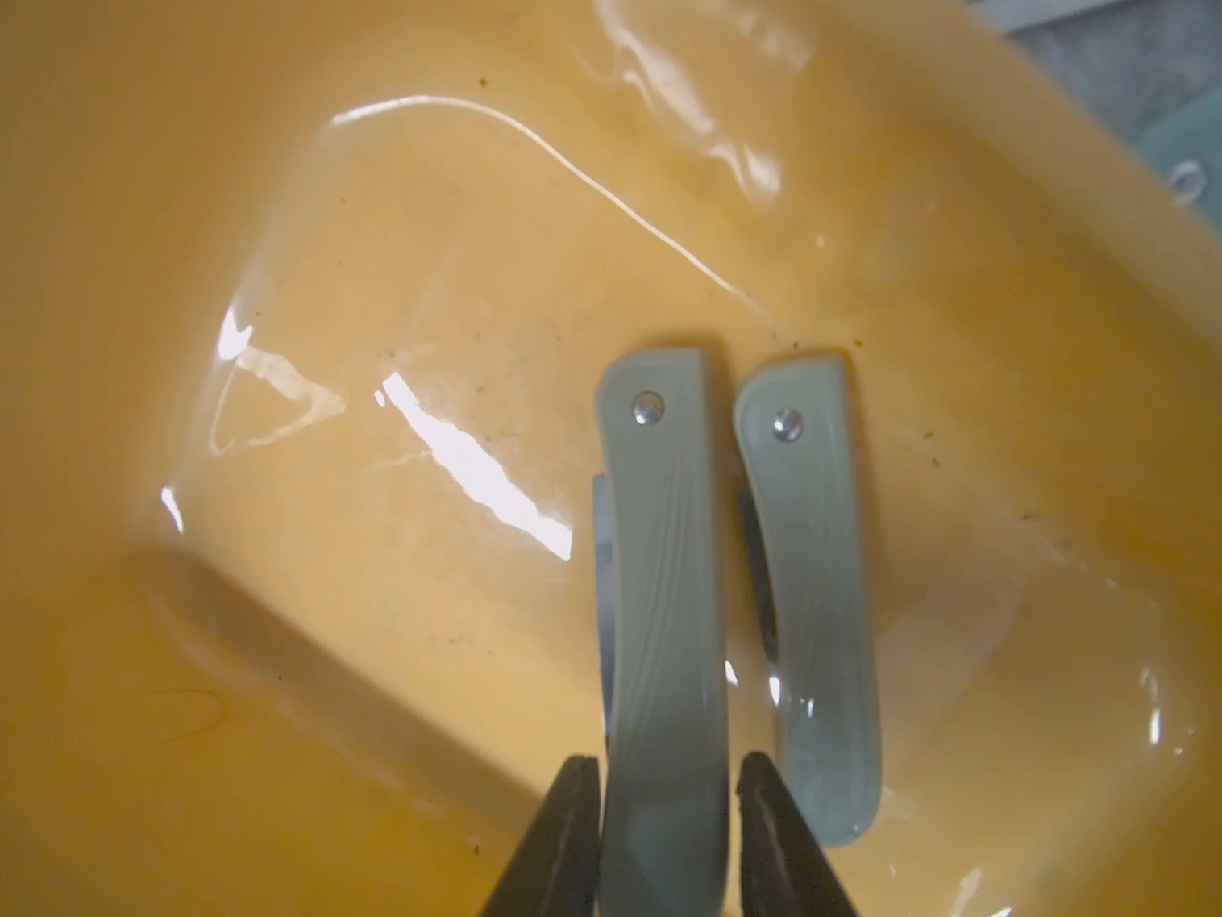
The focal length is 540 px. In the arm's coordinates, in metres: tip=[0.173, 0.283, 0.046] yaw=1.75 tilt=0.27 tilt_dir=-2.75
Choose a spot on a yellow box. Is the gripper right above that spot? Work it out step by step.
Yellow box: pixel (165, 206)
Going straight down, the gripper lands at: (669, 773)
Error right in the image: about -0.088 m
Error up in the image: about 0.089 m
Image right, in the arm's axes = (cos(yaw), sin(yaw)) = (cos(1.75), sin(1.75)) = (-0.178, 0.984)
Image up, in the arm's axes = (-sin(yaw), cos(yaw)) = (-0.984, -0.178)
Move = error right * image right + error up * image up = -0.088 * (-0.178, 0.984) + 0.089 * (-0.984, -0.178) = (-0.072, -0.102) m
Goal = tip + move = (0.173, 0.283) + (-0.072, -0.102) = (0.101, 0.181) m
Length of the move = sqrt((-0.072)^2 + (-0.102)^2) = 0.125 m
Lined up (within 0.02 m)? 0.125 >= 0.02, so no
